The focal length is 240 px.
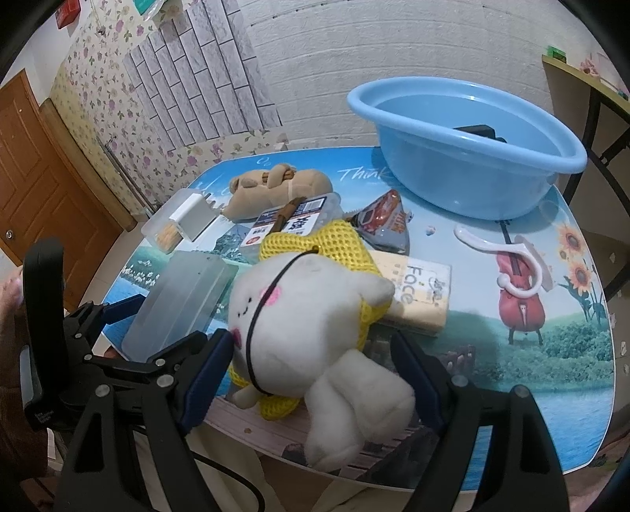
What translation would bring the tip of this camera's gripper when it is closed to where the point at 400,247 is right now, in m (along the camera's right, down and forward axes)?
(0.060, -0.050, 0.029)

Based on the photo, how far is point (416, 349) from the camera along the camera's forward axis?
9.1 cm

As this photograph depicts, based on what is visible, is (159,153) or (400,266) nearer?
(400,266)

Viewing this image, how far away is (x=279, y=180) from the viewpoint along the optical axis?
207 millimetres

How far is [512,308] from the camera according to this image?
0.13 m

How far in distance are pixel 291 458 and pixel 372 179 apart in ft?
0.87

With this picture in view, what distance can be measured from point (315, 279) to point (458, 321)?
0.345 feet

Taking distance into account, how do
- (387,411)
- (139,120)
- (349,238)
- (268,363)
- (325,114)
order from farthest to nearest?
(139,120)
(325,114)
(349,238)
(268,363)
(387,411)

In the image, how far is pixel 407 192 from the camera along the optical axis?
0.23 meters

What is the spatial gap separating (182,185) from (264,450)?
134.8 cm

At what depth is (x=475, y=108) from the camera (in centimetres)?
21.7

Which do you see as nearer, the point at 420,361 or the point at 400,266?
the point at 420,361

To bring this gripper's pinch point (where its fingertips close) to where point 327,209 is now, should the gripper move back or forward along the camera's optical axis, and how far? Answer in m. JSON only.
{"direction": "forward", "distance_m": 0.034}

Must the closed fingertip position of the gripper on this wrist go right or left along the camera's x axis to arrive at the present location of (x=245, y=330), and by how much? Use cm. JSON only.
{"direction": "left", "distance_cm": 3.1}

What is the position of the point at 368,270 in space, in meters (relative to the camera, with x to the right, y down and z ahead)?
(0.027, 0.002, 0.115)

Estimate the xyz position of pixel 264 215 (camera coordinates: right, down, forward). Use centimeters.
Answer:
(-4.1, -4.4, 20.5)

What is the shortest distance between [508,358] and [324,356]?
12.6cm

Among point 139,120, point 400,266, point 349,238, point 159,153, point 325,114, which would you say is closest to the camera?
point 349,238

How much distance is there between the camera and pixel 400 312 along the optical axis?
130mm

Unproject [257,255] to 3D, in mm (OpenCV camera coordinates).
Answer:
(-42, -8, 181)

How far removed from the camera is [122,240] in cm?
154.0

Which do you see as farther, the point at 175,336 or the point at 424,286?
the point at 175,336

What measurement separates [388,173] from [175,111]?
3.241 feet

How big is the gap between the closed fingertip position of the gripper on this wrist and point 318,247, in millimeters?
47

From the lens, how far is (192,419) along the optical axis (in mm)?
60

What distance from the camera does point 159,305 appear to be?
0.554 ft

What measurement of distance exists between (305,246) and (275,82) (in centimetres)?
75.0
